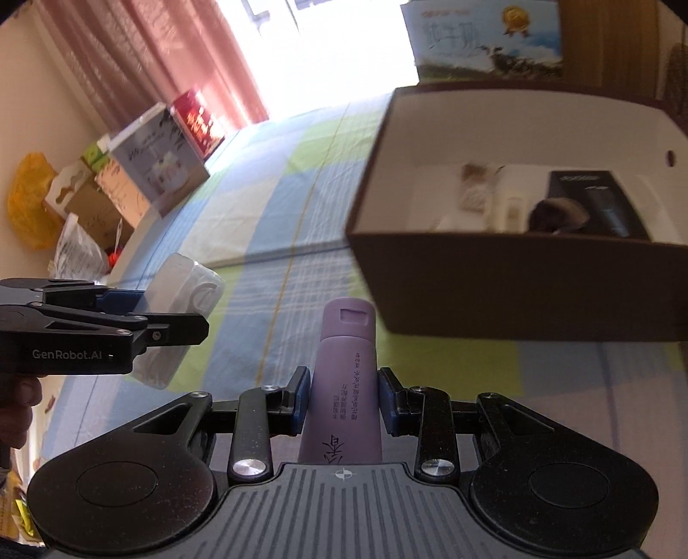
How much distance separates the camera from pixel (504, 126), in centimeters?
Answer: 30.2
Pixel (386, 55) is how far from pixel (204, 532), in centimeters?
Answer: 181.9
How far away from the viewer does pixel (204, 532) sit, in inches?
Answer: 1.5
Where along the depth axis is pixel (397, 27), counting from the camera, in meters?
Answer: 1.154
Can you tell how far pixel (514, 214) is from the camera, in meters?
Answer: 0.267
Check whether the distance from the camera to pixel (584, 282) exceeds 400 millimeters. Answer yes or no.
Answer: no
